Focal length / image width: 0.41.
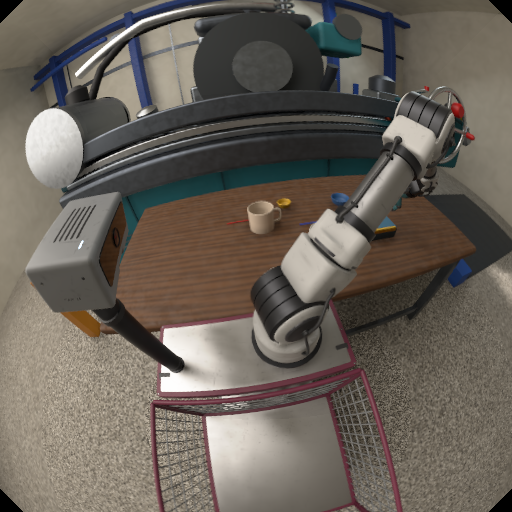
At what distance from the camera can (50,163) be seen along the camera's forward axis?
1.002 metres

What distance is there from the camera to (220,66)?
1149mm

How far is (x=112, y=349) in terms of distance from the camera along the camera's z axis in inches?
52.76

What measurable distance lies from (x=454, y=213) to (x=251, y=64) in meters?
3.406

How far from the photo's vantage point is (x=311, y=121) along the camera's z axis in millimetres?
1372

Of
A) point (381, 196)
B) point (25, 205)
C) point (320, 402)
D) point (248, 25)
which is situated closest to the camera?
point (381, 196)

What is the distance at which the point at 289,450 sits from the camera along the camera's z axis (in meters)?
0.509

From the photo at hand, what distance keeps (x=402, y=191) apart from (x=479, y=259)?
282.4 centimetres

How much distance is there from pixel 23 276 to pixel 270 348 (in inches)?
192.69

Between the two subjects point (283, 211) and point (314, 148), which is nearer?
point (283, 211)

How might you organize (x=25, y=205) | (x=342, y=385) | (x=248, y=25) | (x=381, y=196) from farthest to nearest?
1. (x=25, y=205)
2. (x=248, y=25)
3. (x=342, y=385)
4. (x=381, y=196)

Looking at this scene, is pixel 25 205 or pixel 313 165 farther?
pixel 25 205

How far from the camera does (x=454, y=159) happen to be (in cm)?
129.1

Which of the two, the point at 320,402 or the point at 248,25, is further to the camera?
the point at 248,25

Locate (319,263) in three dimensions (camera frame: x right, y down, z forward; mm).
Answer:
(90, 11, 287)

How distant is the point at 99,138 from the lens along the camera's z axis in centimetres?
105.6

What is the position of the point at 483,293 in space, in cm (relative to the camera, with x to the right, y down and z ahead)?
(240.5, 39.6, 122.2)

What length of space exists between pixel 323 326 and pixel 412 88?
700.2 cm

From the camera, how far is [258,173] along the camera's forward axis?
158.5cm

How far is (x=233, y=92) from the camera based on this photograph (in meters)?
1.329

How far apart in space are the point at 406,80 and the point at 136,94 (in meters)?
7.223

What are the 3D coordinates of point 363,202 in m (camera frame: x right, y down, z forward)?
(0.157, -0.078, 0.270)

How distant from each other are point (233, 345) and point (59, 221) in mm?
472
